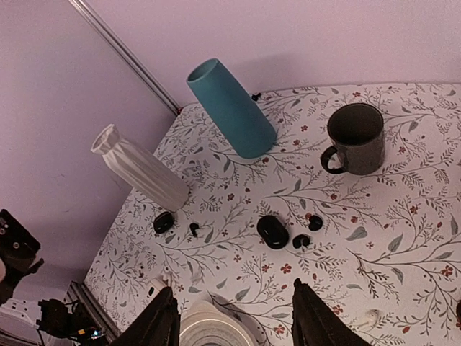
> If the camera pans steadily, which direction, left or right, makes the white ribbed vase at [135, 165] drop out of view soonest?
right
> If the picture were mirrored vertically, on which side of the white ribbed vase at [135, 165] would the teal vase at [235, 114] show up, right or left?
right
